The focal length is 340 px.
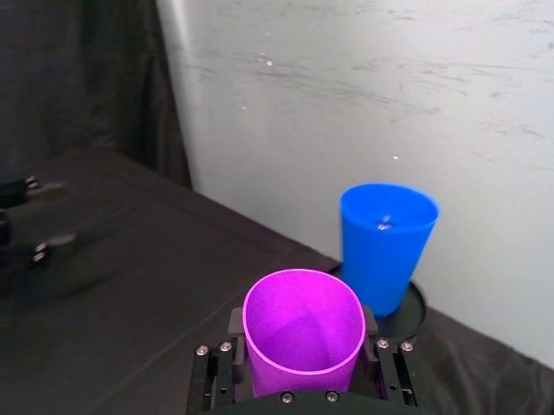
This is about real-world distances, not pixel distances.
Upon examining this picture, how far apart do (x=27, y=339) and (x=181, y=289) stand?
0.507 feet

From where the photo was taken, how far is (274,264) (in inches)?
17.30

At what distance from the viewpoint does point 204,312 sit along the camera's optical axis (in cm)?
37.0

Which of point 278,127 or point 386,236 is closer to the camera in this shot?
point 386,236

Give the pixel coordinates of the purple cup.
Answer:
[302, 328]

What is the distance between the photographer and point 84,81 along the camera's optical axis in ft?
2.418

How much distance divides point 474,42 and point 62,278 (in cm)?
65.1

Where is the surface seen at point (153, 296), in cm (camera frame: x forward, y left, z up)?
(39.0, 14.1, -10.1)

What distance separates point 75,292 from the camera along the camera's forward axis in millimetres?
392

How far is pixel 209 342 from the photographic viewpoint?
0.337 meters

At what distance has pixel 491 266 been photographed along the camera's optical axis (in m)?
0.612

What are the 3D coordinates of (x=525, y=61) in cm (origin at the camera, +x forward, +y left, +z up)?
(47.1, -34.6, 20.4)

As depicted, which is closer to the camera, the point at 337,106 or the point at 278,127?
the point at 337,106

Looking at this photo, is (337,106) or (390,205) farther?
(337,106)

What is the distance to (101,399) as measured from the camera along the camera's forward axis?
11.25 inches

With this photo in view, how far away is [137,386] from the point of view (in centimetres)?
29.6

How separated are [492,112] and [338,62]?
0.927 ft

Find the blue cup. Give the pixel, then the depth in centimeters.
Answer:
(387, 245), 20.4 centimeters

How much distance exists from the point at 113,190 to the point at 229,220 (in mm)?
239
